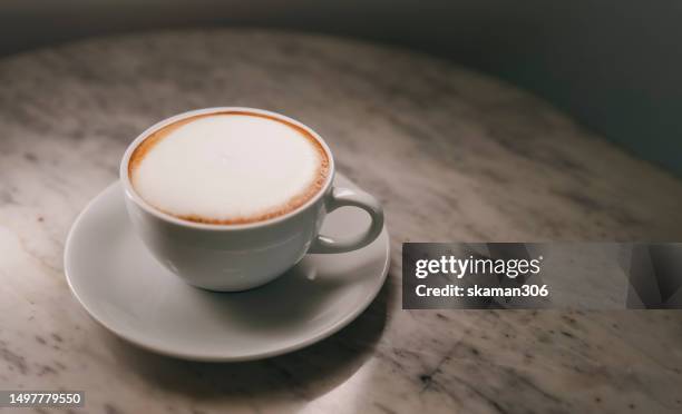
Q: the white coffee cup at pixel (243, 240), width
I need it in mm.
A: 111
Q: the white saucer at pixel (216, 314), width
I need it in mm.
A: 145
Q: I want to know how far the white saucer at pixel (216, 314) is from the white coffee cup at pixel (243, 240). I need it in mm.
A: 47
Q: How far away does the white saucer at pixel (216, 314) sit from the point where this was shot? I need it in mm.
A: 473
